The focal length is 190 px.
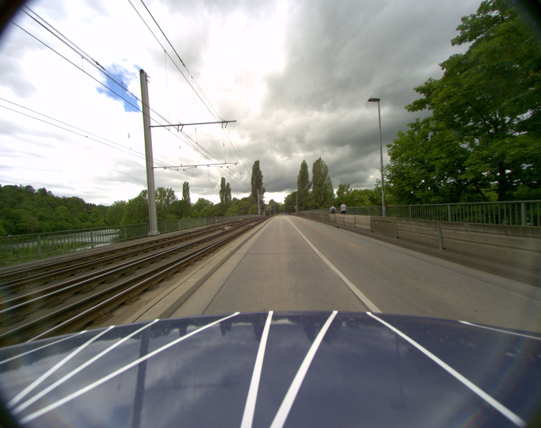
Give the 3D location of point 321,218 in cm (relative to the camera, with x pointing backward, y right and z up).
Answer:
(-2246, 595, -33)

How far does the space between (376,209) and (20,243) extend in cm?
1869

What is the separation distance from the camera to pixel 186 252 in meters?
8.65

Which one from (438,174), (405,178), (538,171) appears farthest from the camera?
(405,178)

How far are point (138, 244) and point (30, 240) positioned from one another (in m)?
4.33

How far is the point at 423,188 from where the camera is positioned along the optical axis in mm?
10580

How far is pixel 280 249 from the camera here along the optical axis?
8.25 metres

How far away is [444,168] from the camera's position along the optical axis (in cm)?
864

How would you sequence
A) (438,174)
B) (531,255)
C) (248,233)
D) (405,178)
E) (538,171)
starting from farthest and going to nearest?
(248,233) > (405,178) > (438,174) > (538,171) > (531,255)

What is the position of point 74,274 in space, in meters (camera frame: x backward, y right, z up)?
(-5.57, -5.77, -1.70)

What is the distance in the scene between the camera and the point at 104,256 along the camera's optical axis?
26.6 ft

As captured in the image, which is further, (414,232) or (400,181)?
(400,181)

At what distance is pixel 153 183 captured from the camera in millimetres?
13820

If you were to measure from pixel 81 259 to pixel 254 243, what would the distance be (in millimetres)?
6953

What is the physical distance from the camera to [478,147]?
8395mm

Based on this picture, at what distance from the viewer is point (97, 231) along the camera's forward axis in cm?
991

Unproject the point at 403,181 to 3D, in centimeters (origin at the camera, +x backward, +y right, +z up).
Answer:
(-1131, 788, 206)

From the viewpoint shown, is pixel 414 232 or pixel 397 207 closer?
pixel 414 232

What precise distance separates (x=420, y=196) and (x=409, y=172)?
1.59m

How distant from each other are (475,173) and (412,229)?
9.89 ft

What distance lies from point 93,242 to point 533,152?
17328 mm

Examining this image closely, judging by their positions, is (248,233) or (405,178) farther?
(248,233)

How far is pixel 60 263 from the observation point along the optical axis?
747 cm
